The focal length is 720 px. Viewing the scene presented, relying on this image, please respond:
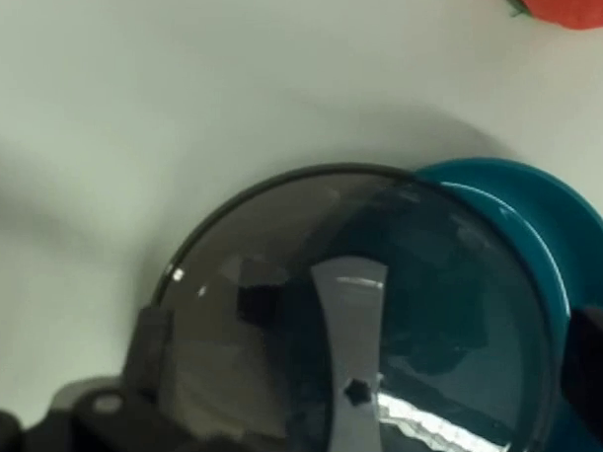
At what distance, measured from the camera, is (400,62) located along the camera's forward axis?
224 millimetres

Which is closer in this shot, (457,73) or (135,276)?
(135,276)

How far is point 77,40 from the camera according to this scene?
19.0cm

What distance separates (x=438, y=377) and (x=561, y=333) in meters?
0.068

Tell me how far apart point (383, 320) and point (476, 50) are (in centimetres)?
9.5

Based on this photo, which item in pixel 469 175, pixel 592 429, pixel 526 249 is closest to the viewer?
pixel 592 429

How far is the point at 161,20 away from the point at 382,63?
0.221 ft

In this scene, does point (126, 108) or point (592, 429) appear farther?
point (126, 108)

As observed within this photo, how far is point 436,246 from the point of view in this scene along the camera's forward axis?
0.636 ft

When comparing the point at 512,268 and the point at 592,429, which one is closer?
the point at 592,429

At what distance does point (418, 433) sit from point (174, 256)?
0.080 metres

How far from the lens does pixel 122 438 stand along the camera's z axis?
0.342 feet

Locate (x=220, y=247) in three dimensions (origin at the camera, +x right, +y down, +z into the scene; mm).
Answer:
(-22, 6, 195)

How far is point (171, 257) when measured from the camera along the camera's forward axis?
0.669 ft

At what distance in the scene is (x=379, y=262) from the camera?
19.1 cm

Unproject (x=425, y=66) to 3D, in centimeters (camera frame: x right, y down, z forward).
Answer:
(3.7, -4.9, 22.7)

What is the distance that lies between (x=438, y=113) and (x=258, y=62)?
2.34 inches

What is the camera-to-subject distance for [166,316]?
0.144 meters

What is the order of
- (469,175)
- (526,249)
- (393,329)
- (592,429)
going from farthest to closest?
(526,249) > (469,175) > (393,329) > (592,429)

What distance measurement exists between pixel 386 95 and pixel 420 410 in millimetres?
93

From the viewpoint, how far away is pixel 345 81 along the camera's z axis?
8.59 inches

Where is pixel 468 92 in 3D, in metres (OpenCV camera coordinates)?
(0.051, -0.041, 0.232)

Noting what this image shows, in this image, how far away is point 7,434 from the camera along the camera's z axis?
0.102 m
